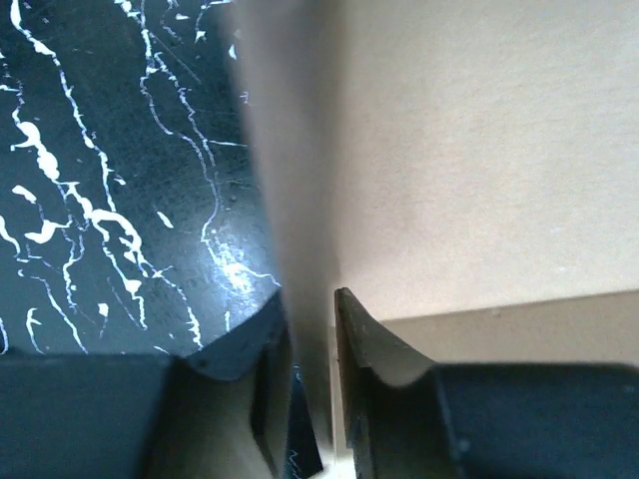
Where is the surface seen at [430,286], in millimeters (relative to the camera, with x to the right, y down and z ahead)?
(55, 22, 194)

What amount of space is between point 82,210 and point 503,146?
20.4cm

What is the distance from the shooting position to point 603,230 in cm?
18.6

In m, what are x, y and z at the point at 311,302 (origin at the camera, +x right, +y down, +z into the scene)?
(-0.005, 0.030, 0.195)

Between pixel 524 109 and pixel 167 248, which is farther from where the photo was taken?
pixel 167 248

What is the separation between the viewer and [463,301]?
0.196 metres

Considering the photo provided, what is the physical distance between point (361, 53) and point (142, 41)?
0.327ft

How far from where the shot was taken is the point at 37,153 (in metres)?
0.184

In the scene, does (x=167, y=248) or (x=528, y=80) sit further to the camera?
(x=167, y=248)

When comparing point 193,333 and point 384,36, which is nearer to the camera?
point 384,36

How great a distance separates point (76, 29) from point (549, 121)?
0.218 m

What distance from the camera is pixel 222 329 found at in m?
0.204

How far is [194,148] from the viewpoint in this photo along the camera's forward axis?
18.5cm

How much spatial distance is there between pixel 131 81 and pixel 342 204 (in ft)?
0.372

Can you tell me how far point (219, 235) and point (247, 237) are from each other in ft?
0.046

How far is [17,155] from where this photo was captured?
0.184 meters

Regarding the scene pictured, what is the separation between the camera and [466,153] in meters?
0.180

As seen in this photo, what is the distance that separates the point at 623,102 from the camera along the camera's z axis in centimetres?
17.2

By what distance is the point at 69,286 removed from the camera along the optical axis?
198mm

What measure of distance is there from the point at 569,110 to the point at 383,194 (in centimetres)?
9.1

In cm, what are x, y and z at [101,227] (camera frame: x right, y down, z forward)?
(-10.9, -0.8, 19.2)
